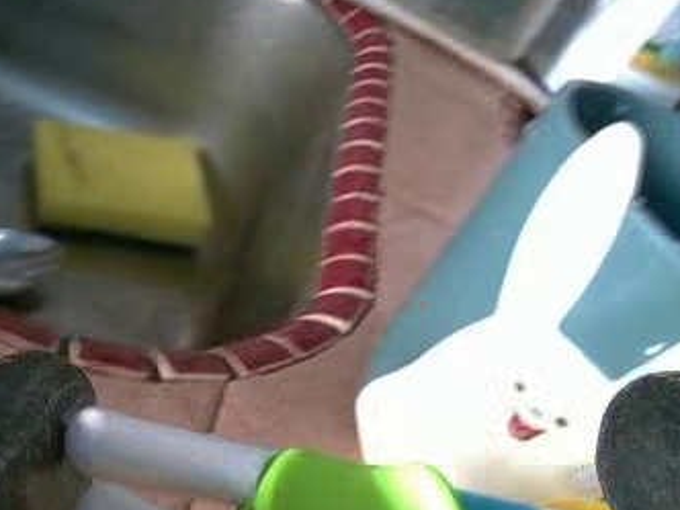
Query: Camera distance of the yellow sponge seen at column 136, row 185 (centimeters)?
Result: 46.2
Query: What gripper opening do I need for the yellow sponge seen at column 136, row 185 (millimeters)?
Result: 97
